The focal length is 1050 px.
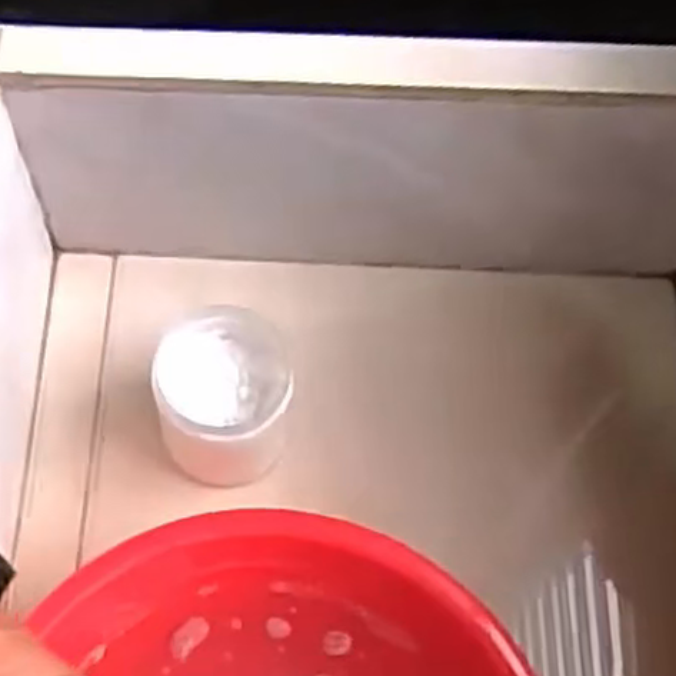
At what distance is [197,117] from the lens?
0.615 m

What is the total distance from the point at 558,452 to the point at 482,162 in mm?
207

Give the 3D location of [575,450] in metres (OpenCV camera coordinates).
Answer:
(0.158, 0.077, 0.725)

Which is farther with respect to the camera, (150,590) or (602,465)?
(602,465)

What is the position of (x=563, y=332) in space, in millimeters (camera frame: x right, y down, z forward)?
(154, -3, 748)

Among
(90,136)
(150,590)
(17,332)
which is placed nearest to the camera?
(150,590)

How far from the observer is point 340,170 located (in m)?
0.663

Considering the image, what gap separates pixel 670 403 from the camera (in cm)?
72.6

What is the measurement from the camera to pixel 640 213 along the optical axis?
69.7 centimetres

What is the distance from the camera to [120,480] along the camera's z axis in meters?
0.665

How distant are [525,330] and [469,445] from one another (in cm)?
9.2

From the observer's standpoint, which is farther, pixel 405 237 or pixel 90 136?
pixel 405 237

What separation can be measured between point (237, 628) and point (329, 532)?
0.276 feet

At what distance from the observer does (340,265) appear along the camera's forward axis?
74.3 cm

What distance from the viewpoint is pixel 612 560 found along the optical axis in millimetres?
693

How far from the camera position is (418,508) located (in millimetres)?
711

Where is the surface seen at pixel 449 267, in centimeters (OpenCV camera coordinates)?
(7.6, -4.8, 75.6)

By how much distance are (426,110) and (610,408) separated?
0.250 m

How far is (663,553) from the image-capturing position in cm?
68.9

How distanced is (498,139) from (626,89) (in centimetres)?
7.3

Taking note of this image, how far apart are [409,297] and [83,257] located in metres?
0.231

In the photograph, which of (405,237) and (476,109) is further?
(405,237)

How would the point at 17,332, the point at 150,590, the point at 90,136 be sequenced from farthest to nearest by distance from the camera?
the point at 17,332
the point at 90,136
the point at 150,590
